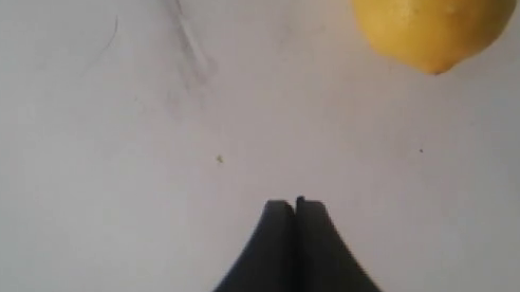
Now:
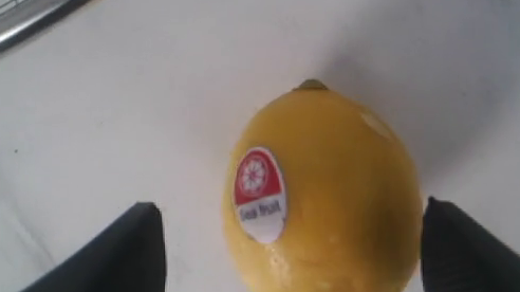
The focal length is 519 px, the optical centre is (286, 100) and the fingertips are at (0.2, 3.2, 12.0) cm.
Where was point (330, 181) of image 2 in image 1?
out of view
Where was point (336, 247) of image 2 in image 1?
out of view
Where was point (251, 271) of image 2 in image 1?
[377, 7]
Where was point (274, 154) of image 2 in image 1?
out of view
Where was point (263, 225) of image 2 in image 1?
out of view
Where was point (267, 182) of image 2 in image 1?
out of view
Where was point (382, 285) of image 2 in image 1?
[486, 25]
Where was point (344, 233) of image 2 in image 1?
out of view
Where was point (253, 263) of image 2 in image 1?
out of view
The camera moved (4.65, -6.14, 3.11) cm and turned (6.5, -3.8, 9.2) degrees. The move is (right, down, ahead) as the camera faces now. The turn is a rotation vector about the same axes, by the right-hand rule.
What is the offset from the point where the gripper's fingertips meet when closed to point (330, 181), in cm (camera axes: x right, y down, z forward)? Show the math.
In image 1: out of view, so can't triangulate
Depth by eye ≈ 12.4 cm
Right of the camera = (x - centre x) * depth / focal length = (330 - 286) * 12.4 / 519 = 1.1 cm
Down from the camera = (y - centre y) * depth / focal length = (181 - 100) * 12.4 / 519 = 1.9 cm
From the fingertips = (right, down, depth) - fingertips = (1.1, 1.9, 12.4) - (0.2, 3.2, 12.0) = (0.9, -1.3, 0.4) cm
Would the fingertips close on that exact spot? maybe
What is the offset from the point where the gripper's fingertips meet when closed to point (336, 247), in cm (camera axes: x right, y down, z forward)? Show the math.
In image 1: out of view, so can't triangulate
Depth by eye ≈ 12.2 cm
Right of the camera = (x - centre x) * depth / focal length = (336 - 286) * 12.2 / 519 = 1.2 cm
Down from the camera = (y - centre y) * depth / focal length = (247 - 100) * 12.2 / 519 = 3.5 cm
From the fingertips = (right, down, depth) - fingertips = (1.2, 3.5, 12.2) - (0.2, 3.2, 12.0) = (1.0, 0.3, 0.2) cm
Would the fingertips close on that exact spot? yes
